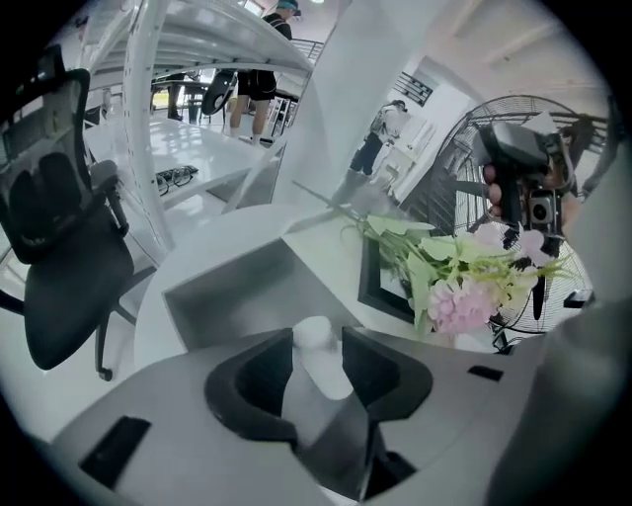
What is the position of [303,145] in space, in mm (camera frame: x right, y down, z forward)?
(-41, -367, 448)

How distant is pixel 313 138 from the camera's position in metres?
0.425

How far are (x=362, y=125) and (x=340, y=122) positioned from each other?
0.070 meters

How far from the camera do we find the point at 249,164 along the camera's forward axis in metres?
0.500

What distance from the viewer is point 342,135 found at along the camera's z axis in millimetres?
395

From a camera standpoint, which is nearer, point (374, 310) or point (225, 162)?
point (374, 310)

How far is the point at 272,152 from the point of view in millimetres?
503

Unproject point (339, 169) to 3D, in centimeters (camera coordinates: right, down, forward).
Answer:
(8.0, -28.5, 46.9)

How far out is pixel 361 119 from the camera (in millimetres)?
347

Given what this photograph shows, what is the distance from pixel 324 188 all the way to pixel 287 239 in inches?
17.46

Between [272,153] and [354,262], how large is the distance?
565 millimetres

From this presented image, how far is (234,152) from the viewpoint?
1.724 feet

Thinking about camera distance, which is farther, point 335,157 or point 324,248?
point 335,157

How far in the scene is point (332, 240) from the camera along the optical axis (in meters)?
0.168

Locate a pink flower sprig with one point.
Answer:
[459,293]

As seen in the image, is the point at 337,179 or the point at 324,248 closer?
the point at 324,248

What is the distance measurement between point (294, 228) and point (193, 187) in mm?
367

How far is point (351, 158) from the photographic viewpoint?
43.5 cm
